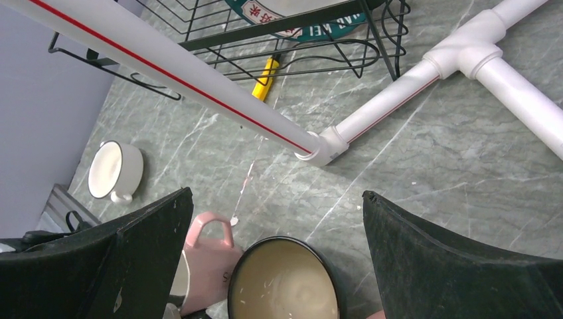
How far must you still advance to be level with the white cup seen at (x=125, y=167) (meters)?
0.22
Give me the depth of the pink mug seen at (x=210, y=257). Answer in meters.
0.29
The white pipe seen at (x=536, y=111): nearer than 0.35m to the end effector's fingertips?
yep
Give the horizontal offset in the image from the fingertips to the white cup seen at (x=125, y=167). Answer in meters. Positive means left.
0.27
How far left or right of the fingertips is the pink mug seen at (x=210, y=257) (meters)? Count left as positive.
0.07
